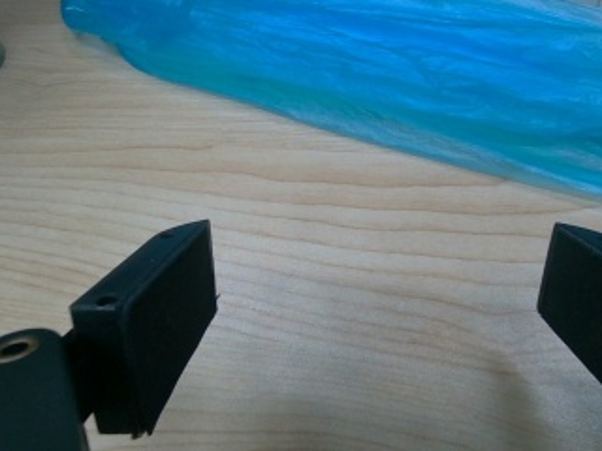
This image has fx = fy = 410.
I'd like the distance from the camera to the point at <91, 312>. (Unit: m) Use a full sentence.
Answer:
In this image, the depth of the point at <91, 312> is roughly 0.065 m.
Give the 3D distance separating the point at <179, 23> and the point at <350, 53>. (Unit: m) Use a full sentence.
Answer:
The distance of the point at <179, 23> from the point at <350, 53> is about 0.109 m.
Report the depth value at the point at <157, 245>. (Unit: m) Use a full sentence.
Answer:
The estimated depth of the point at <157, 245> from the camera is 0.085 m.
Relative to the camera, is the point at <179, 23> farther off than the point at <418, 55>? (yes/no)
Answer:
yes
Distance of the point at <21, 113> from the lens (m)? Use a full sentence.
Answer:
The point at <21, 113> has a depth from the camera of 0.248 m.
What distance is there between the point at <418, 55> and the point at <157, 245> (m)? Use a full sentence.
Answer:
The distance from the point at <418, 55> to the point at <157, 245> is 0.175 m.
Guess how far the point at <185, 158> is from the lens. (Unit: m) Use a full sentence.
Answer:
The point at <185, 158> lies at roughly 0.192 m from the camera.
